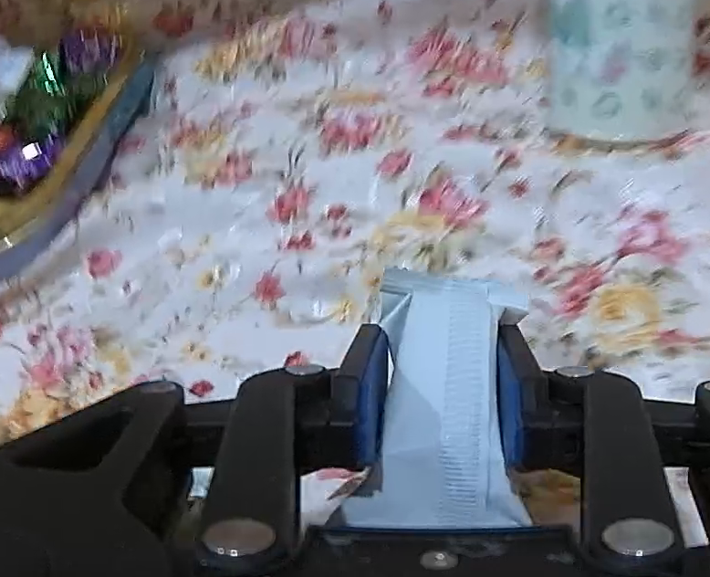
Which is further into the scene, pixel (217,422) or pixel (404,242)? -> pixel (404,242)
I'm trying to figure out how much farther back pixel (634,281) is than pixel (45,445). Any idea, in millimetres? -> 130 millimeters
So how far away from us is pixel (81,190) in this picture, in millimetres? -> 294 millimeters
I want to know how far pixel (100,129) is from the camera. (in millimetres) -> 315 millimeters
Give me the direct distance from pixel (634,281) to pixel (404,242). (in millimetres) -> 82 millimeters
Work out how far pixel (162,220) is from the camera's viewpoint. (in millimetres) -> 278 millimeters
